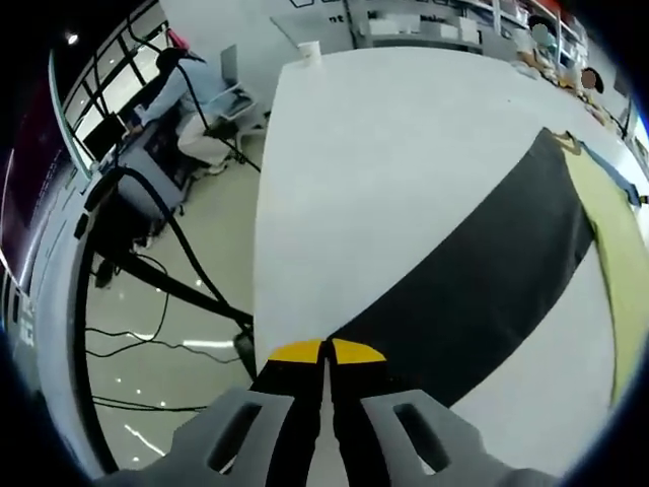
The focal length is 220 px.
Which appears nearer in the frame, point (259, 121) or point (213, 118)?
point (213, 118)

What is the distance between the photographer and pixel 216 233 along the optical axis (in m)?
1.308

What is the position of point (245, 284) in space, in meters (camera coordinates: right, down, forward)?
(-0.438, 0.218, 1.076)

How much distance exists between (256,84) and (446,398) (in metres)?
2.463

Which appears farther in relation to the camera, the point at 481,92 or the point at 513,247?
the point at 481,92

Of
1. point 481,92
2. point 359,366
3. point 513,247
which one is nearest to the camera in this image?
point 359,366

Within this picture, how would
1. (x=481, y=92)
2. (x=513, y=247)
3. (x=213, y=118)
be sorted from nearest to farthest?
(x=513, y=247)
(x=481, y=92)
(x=213, y=118)

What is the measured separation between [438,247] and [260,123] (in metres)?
2.134

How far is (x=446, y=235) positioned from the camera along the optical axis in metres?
0.156

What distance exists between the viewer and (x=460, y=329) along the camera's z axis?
0.366 ft

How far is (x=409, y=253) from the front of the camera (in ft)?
0.516

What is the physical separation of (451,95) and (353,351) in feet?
1.386

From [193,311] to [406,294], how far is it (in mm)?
1290

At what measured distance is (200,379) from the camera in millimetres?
826

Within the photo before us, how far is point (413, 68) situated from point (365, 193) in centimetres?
46.6

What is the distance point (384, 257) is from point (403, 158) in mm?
118

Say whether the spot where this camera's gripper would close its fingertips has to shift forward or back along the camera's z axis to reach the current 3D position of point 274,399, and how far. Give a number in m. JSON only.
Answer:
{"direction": "back", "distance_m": 0.067}

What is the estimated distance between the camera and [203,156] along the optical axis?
1409 mm

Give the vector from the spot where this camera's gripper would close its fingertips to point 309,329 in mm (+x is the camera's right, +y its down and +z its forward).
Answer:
(-10, 10, 21)

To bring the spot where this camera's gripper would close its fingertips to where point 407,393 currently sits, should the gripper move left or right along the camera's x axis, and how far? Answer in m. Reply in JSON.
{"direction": "right", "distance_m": 0.030}

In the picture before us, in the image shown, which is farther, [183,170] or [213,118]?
[183,170]

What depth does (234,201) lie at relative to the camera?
142.3 cm

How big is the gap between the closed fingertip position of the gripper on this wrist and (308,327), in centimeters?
2.6

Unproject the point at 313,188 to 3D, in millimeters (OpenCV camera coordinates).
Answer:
(-14, -55, 211)

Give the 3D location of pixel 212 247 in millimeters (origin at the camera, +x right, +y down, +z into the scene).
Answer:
(-751, 23, 1259)

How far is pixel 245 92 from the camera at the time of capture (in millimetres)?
1320

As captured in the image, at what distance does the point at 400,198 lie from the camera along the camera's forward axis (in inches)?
7.22
